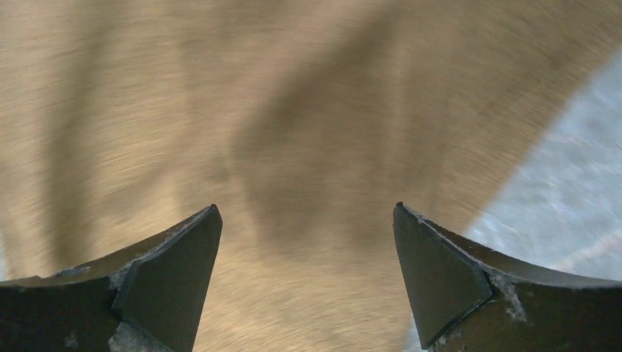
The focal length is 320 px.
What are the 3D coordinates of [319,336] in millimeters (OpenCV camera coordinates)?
(7, 106, 210)

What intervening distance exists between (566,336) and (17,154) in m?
0.298

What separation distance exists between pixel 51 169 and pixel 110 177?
0.045 meters

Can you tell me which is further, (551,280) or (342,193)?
(342,193)

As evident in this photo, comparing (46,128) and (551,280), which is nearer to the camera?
(551,280)

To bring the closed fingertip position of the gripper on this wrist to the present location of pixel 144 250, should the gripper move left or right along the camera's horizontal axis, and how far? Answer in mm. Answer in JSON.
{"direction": "left", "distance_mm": 46}

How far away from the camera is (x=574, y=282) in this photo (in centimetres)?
6.1

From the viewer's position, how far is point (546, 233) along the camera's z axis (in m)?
0.177

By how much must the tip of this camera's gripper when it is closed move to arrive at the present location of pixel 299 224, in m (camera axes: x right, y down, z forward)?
(-0.004, 0.012, 0.046)

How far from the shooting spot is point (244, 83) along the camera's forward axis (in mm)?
184

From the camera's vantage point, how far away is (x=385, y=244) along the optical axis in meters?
0.191

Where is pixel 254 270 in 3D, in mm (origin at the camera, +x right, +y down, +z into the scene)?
(-36, 61, 207)

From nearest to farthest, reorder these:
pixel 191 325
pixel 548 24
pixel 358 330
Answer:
1. pixel 191 325
2. pixel 548 24
3. pixel 358 330

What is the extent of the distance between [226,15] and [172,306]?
15.5 cm

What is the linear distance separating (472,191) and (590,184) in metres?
0.060

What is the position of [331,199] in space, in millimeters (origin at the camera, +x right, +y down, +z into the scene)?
(13, 13, 190)

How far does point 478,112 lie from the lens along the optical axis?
0.170m

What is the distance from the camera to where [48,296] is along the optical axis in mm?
52

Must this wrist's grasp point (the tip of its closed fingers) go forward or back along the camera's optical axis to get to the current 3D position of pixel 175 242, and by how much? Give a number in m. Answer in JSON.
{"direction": "back", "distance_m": 0.050}

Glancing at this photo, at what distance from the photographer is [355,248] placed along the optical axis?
0.194 metres

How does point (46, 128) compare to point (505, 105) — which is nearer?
point (505, 105)

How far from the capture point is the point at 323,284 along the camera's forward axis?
202mm

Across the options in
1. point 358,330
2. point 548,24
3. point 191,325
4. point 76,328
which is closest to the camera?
point 76,328

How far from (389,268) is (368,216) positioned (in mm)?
35

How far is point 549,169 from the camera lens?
0.171m

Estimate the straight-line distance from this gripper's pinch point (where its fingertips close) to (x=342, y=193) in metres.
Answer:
0.045
